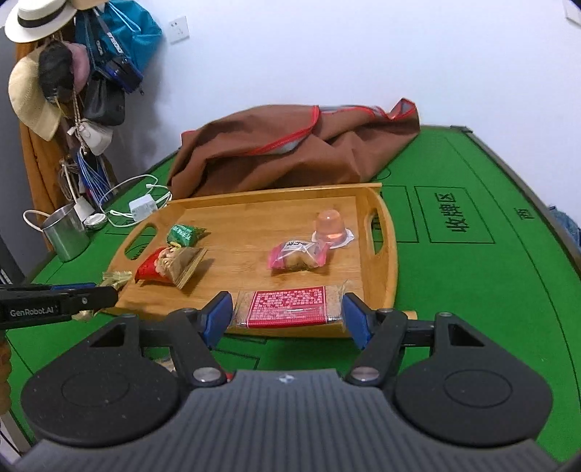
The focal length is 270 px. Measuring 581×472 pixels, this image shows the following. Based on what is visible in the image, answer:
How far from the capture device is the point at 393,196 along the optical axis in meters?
0.411

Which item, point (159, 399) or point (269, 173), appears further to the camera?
point (269, 173)

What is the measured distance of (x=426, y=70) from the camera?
620mm

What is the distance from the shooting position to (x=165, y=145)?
1.013 meters

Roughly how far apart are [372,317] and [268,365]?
0.154m

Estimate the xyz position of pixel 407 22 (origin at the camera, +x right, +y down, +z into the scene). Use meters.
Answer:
(0.352, -0.605, 0.548)

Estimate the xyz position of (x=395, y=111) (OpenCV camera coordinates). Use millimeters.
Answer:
(304, -332, 654)

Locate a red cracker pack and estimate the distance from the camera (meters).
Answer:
(291, 306), 0.142 meters

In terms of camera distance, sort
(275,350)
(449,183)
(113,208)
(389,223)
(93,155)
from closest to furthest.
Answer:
1. (275,350)
2. (389,223)
3. (449,183)
4. (113,208)
5. (93,155)

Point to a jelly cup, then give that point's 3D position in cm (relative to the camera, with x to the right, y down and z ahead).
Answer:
(329, 227), at (5.1, -0.5, 31.4)

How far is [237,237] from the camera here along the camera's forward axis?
0.370 metres

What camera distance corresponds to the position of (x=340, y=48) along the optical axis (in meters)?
0.657

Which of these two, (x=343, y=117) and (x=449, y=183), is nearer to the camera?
(x=449, y=183)

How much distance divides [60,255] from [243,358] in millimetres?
470

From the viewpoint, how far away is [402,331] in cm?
7.7

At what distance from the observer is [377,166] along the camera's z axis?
0.470 m

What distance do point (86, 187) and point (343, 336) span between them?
1004mm

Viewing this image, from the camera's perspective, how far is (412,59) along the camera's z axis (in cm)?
61.2

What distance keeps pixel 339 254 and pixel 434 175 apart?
29.2 cm
